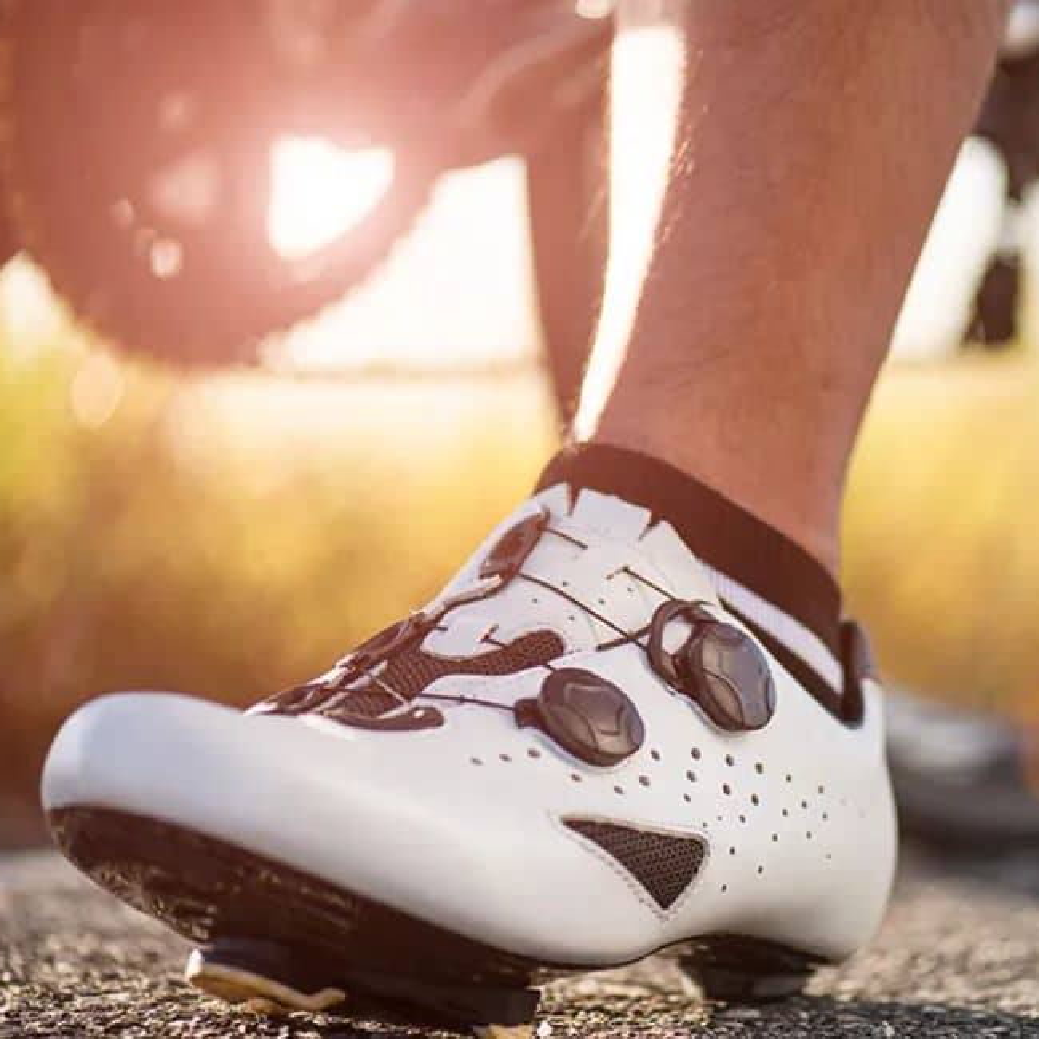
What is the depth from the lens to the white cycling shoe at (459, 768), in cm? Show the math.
Edges: (40, 773), (888, 773)
Actual span across the view ~ 23.3 cm
Span in pixels = 888 - 40 = 848 px
Focal length ~ 4760 px
Depth = focal length * actual span / span in pixels = 4760 * 23.3 / 848 = 130.8 cm
